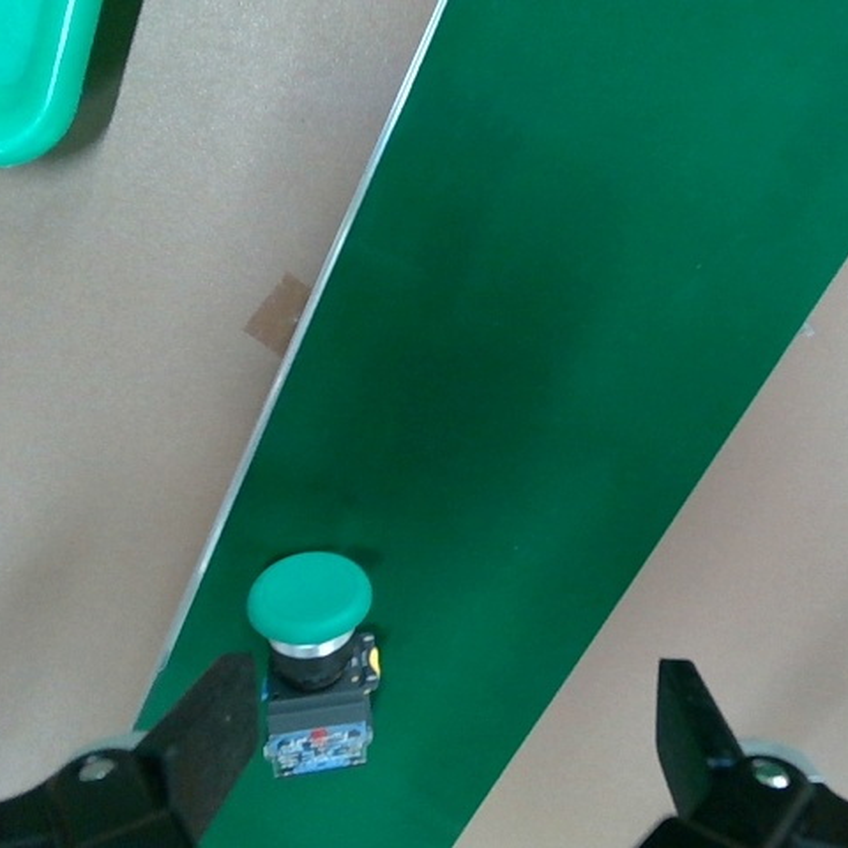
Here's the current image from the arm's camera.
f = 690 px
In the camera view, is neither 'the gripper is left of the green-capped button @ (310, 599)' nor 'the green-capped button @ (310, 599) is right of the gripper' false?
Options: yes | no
no
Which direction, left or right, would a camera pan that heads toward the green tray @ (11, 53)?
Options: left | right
left
